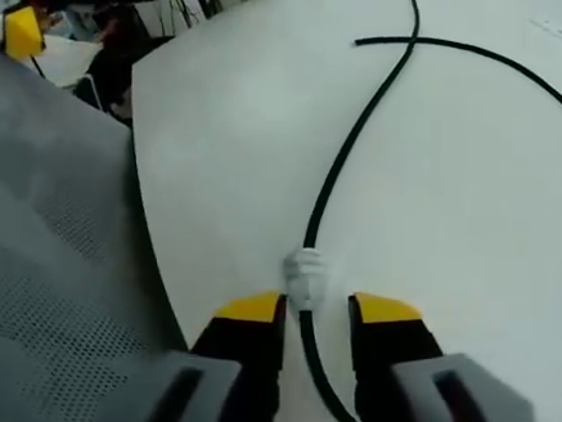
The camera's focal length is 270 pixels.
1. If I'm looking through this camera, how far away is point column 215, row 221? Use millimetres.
183 millimetres
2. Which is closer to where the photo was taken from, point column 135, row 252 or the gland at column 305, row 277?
the gland at column 305, row 277
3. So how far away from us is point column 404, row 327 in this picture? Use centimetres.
7.9 centimetres
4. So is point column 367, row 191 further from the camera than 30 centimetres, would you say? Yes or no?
no
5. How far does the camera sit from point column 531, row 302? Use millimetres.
94 millimetres
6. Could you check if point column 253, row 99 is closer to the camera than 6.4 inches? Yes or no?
no
